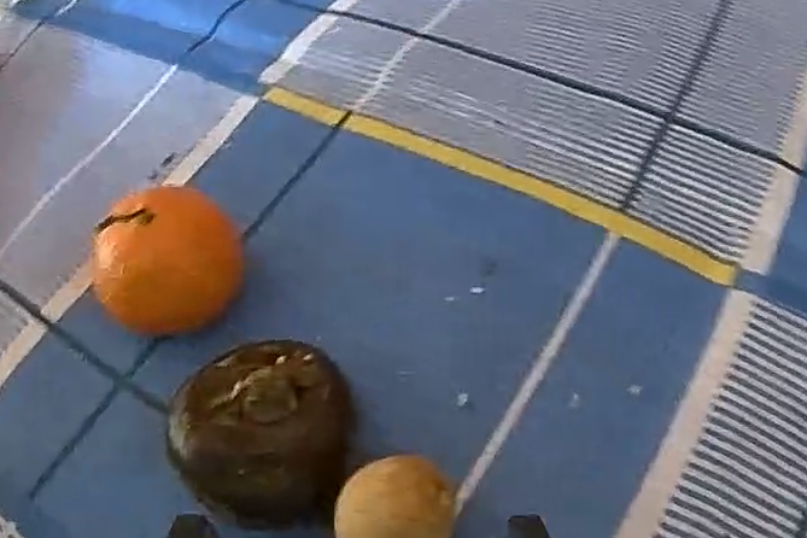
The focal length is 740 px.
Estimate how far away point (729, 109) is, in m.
0.21
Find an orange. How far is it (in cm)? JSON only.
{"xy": [171, 262], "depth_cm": 18.5}
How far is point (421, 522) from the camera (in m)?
0.15
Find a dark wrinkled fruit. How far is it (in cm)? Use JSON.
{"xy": [262, 444], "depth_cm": 16.1}
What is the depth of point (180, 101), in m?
0.26
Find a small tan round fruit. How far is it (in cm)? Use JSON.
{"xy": [398, 516], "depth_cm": 14.8}
